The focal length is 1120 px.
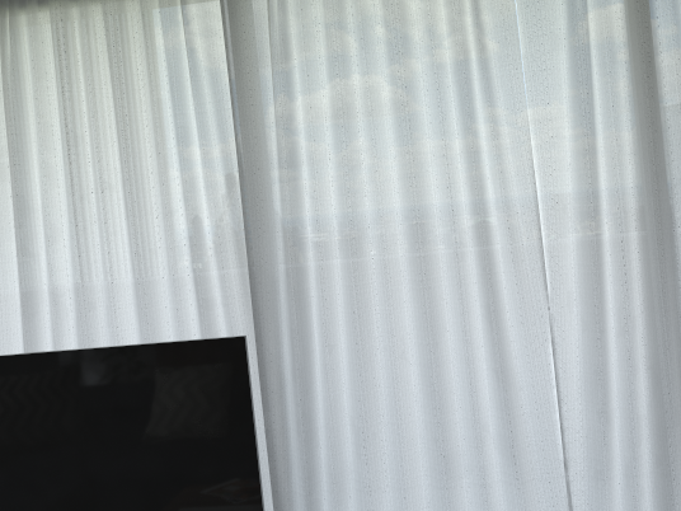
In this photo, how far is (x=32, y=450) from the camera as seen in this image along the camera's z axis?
3058 millimetres

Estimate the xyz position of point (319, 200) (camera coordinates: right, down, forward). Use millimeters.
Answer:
(-80, -209, 4224)

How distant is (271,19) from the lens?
4.16 meters

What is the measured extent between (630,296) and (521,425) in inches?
24.3

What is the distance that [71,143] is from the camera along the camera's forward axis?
172 inches

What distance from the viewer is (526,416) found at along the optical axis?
13.8 ft

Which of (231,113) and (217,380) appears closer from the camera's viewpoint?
(217,380)

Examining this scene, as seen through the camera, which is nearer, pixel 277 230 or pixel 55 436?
pixel 55 436

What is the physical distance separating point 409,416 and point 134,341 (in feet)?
3.71

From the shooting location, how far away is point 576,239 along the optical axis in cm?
413

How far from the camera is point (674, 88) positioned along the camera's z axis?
3998 millimetres

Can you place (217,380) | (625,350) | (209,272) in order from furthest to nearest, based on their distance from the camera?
(209,272)
(625,350)
(217,380)

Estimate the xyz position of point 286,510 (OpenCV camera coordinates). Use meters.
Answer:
(-0.21, 0.98, 4.36)

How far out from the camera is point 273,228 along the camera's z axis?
14.1ft

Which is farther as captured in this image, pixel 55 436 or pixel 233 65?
pixel 233 65

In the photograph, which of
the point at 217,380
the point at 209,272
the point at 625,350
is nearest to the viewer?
the point at 217,380

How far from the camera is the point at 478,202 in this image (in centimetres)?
409

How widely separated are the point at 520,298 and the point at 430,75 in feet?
2.90

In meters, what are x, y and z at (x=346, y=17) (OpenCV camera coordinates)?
(0.02, -0.89, 4.18)

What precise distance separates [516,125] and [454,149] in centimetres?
24

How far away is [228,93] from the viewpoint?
428cm

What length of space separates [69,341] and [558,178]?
2021mm

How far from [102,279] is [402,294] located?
1195mm
